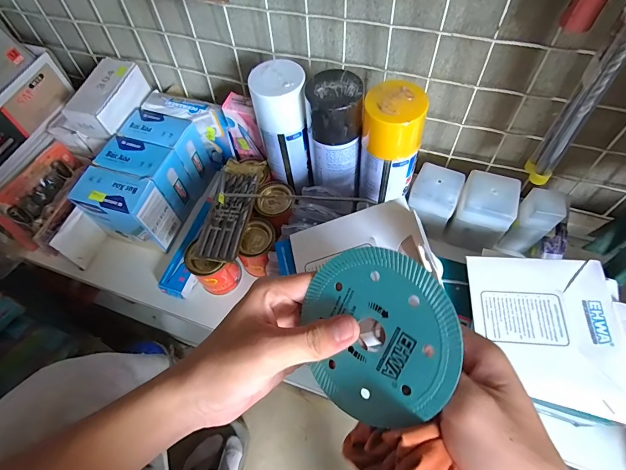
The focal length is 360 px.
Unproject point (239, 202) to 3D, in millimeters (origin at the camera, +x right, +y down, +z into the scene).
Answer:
(-96, -43, 474)

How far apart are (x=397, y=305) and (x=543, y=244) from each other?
1.157ft

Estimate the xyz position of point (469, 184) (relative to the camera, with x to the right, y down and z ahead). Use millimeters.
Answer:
(193, -62, 447)

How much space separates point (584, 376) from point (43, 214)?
63.7 centimetres

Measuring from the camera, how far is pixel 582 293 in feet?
1.172

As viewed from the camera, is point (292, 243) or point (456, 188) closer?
point (292, 243)

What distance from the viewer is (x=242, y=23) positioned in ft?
1.498

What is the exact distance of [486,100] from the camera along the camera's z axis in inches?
17.08

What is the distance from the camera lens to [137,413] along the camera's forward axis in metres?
0.230

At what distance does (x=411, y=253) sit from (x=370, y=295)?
0.548 ft

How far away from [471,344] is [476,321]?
0.519 feet

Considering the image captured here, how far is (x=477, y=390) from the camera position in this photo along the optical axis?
0.187 m

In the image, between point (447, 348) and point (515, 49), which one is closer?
point (447, 348)

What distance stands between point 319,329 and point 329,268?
0.128ft

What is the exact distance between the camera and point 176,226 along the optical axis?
21.18 inches

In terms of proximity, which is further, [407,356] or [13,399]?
[13,399]

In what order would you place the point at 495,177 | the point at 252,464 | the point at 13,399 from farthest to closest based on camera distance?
the point at 252,464 → the point at 495,177 → the point at 13,399

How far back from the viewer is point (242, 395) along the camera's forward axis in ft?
0.743

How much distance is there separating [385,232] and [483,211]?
0.477 feet

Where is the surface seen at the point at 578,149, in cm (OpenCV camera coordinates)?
(32.1, -10.3, 44.0)

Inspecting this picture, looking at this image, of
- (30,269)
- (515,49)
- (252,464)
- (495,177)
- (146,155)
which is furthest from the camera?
(252,464)

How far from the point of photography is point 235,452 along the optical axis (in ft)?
2.217

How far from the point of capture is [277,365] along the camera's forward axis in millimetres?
219
